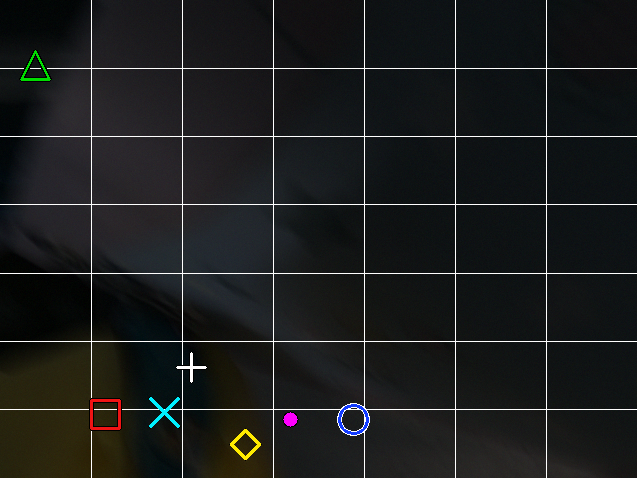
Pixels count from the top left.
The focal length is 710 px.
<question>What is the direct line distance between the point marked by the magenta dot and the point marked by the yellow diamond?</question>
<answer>27.0 cm</answer>
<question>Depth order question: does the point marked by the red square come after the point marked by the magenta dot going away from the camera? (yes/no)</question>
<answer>no</answer>
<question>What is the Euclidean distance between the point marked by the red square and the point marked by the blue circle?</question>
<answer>21.9 cm</answer>
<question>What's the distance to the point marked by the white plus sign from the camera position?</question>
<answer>10.8 cm</answer>
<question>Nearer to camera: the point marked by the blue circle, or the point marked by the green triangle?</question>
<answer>the point marked by the blue circle</answer>
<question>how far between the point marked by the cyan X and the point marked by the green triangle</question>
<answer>77.8 cm</answer>
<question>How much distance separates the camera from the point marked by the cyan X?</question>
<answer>10.7 cm</answer>
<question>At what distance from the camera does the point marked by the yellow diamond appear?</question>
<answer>12.3 cm</answer>
